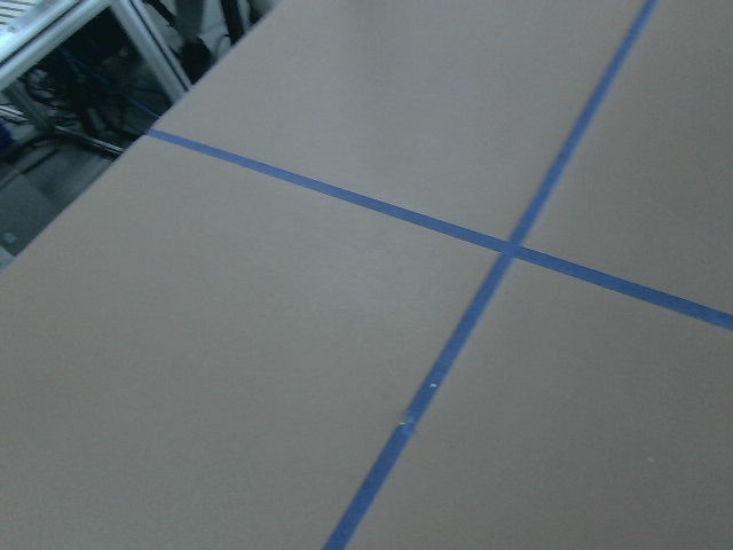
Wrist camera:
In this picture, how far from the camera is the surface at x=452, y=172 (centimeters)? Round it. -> About 46 centimeters.
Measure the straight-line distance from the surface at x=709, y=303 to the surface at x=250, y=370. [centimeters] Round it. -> About 29 centimeters.
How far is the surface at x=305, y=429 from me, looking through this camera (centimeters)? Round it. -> About 33 centimeters.
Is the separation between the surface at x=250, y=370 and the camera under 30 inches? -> Yes.
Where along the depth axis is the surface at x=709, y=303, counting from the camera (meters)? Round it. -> About 0.31 meters.
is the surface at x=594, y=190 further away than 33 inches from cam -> No.
